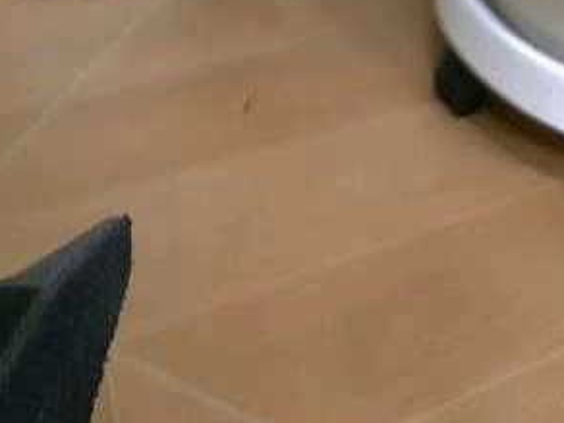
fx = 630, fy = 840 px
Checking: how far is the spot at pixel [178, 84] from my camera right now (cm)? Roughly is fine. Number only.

72

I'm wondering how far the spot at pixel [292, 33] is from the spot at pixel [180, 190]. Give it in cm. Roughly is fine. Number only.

25

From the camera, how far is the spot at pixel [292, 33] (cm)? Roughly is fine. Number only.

79

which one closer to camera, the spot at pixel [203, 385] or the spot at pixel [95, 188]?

spot at pixel [203, 385]

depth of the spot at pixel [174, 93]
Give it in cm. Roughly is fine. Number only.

71

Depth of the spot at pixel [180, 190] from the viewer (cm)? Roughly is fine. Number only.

62

